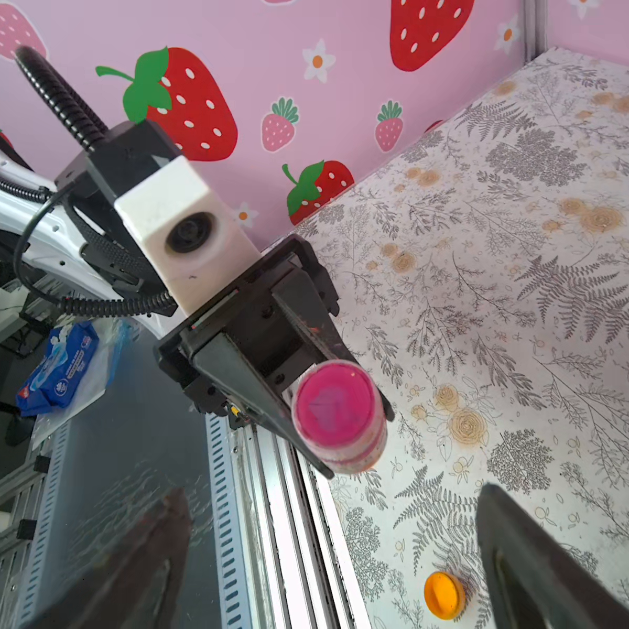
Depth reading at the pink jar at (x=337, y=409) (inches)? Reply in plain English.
Close to 4.9 in.

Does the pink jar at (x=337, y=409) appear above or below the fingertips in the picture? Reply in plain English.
The pink jar at (x=337, y=409) appears above the fingertips in the picture.

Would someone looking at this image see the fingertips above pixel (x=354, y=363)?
No.

